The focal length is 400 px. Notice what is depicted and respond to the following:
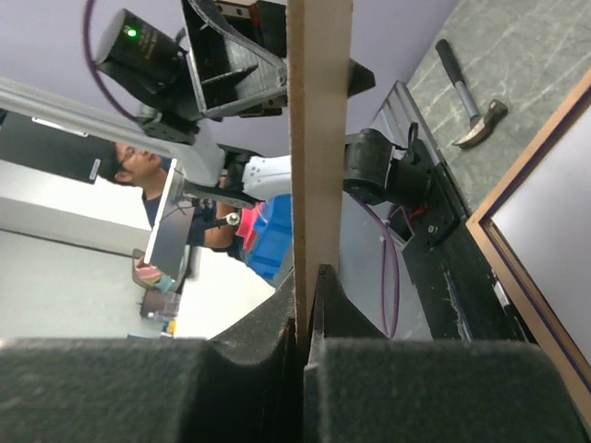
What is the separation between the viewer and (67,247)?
3.345 meters

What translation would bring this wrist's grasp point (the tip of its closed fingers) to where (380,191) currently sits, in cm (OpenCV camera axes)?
(10.7, -5.8, 37.7)

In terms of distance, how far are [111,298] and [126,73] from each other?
3147mm

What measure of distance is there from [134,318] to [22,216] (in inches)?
45.34

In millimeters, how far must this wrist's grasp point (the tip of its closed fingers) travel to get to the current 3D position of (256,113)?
233

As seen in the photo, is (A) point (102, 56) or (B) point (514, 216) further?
(B) point (514, 216)

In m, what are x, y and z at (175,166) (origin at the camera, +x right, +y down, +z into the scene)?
(-0.301, -0.140, 1.048)

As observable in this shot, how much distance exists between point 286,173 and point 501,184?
318 mm

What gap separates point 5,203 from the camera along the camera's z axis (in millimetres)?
3127

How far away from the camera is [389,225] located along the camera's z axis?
646mm

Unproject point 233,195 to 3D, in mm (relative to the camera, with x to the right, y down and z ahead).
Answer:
(-102, -44, 683)

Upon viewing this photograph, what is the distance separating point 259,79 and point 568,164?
0.301 meters

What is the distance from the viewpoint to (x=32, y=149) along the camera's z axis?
939mm

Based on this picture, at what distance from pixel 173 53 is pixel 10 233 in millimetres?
3587

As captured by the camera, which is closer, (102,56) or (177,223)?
(102,56)

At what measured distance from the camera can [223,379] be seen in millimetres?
39

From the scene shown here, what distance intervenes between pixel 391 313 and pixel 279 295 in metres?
0.509

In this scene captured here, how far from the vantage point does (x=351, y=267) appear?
2.495ft

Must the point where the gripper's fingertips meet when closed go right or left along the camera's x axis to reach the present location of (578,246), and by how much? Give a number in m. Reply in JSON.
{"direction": "right", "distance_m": 0.242}

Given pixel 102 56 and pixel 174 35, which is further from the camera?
pixel 174 35

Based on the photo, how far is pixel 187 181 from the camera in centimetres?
67.4

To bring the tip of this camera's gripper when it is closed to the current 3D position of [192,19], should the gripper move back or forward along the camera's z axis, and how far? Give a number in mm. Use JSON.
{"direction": "forward", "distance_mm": 154}

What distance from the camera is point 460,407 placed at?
0.095ft

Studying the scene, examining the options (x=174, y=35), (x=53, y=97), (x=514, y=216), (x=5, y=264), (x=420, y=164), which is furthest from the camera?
(x=5, y=264)

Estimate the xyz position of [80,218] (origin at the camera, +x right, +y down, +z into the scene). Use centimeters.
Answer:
(-163.6, -2.5, 321.3)

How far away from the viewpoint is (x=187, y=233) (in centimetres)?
113.8

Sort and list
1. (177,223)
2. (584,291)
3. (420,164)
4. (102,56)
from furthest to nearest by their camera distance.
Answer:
(177,223) → (420,164) → (102,56) → (584,291)
